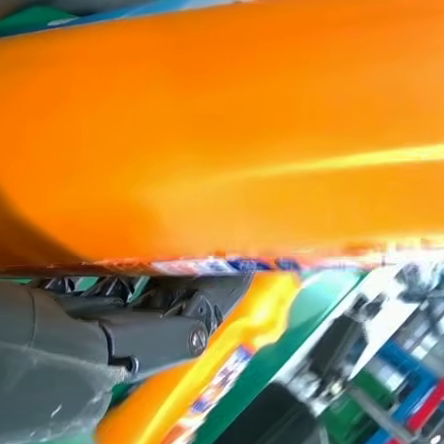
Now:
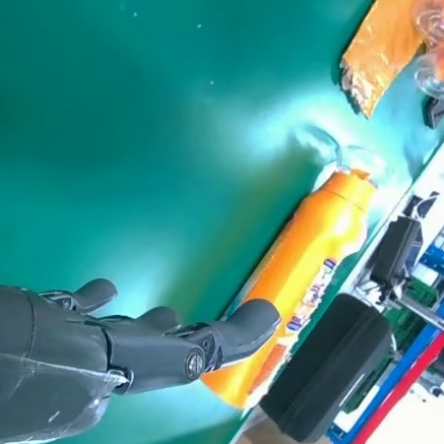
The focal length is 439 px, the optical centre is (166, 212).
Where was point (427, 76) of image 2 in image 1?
hidden
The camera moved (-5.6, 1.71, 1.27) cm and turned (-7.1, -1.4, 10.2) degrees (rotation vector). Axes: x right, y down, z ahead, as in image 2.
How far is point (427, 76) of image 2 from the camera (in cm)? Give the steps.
In image 1: hidden, so can't triangulate
Depth by eye ≈ 46.5 cm
